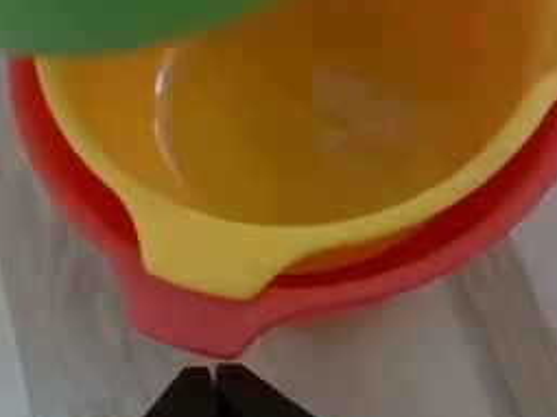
- the yellow cup near [335, 116] range from camera: 0.15 meters.
- depth order the point at [350, 204] vs the point at [38, 149] - farther: The point at [350, 204].
- range to the point at [372, 263]: 0.10 meters.
- camera range to the red cup near [400, 254]: 0.10 meters.
- line length the red cup near [400, 254] to the yellow cup near [335, 116]: 0.06 meters.
